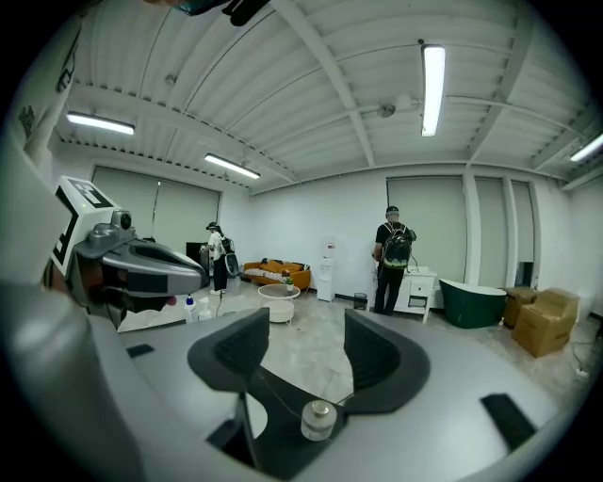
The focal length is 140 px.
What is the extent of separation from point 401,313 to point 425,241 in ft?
4.780

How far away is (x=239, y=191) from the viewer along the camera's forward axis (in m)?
4.625

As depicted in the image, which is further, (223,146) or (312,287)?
(312,287)

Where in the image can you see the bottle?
(317, 421)

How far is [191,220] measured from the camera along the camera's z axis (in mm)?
3608

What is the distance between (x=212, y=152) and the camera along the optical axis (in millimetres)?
2537

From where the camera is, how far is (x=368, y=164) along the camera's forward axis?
8.327 ft

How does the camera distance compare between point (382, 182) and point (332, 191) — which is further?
point (332, 191)

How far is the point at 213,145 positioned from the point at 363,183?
3261 mm

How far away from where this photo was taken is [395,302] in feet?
5.876

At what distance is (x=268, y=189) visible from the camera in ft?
14.169

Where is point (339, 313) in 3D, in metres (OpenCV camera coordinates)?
(0.645, 1.289, 2.333)

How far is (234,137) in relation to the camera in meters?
2.139

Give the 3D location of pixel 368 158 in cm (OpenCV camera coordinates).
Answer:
(125.3, -159.4, 235.7)

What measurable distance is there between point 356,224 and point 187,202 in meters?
4.693

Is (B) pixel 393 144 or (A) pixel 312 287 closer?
(B) pixel 393 144

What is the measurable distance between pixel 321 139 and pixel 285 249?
2861mm

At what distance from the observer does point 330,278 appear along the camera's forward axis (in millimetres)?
2871
